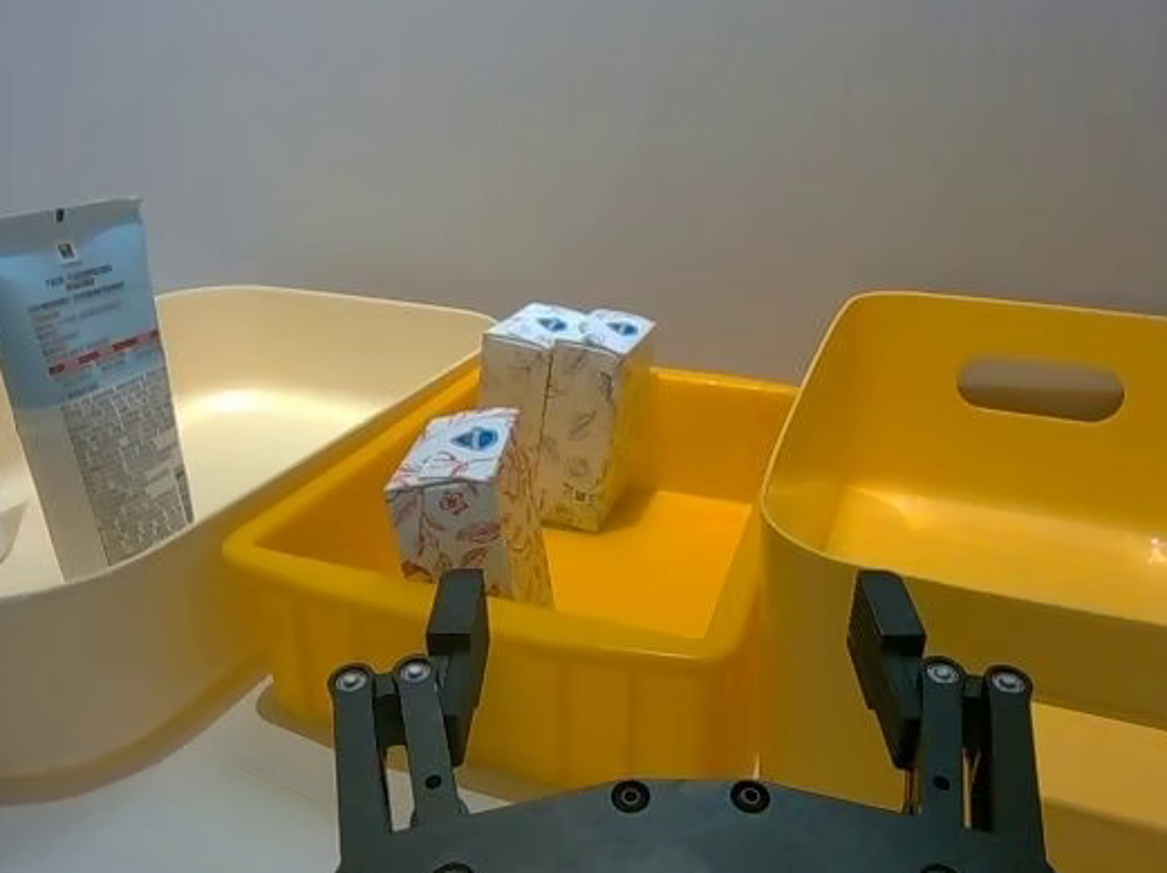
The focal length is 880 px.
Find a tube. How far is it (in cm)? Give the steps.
Pixel: (63, 276)
Edge pixels: (12, 403), (165, 372)
Size in pixels = √((165 − 12)² + (403 − 372)²) = 156 px
True size ≈ 5.5 cm
Depth = focal length × true size ÷ size in pixels = 880 × 5.5 ÷ 156 = 31.0 cm
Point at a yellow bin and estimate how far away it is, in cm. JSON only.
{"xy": [1094, 489], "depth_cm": 46.0}
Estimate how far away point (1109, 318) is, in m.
0.436
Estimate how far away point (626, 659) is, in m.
0.253
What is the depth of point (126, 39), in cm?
60.0
